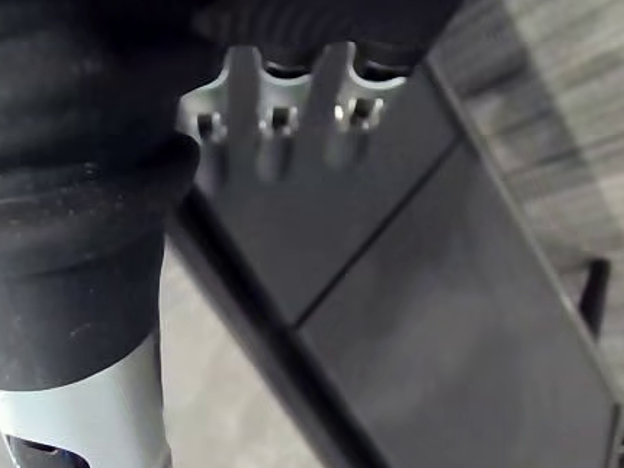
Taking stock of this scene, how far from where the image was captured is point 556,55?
597 mm

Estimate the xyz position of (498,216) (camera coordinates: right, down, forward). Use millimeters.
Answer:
(182, -18, 474)

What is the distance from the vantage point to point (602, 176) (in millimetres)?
653

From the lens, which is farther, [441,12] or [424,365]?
[424,365]

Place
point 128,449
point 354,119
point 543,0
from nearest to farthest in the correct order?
point 128,449
point 354,119
point 543,0

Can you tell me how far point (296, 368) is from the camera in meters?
0.270

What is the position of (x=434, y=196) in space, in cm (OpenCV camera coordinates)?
(10.5, -3.4, 40.7)

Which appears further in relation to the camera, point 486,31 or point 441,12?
point 486,31

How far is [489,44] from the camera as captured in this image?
622 millimetres

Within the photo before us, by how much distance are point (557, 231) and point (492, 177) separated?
300mm

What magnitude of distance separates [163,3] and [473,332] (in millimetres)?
398

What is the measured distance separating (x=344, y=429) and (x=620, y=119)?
549mm

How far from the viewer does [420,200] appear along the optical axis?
0.390 m

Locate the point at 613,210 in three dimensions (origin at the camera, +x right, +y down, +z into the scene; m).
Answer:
(0.406, -0.033, 0.674)

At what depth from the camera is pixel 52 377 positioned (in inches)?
2.33

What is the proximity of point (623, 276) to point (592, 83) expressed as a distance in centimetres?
29.5

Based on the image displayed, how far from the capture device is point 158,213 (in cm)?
6.1

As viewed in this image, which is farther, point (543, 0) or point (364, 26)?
point (543, 0)

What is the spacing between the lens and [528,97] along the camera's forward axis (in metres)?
0.638

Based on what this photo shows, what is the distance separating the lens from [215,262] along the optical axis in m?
0.245

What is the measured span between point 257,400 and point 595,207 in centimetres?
61.8

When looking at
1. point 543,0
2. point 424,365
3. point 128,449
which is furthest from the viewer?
point 543,0

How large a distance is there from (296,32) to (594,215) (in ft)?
2.378
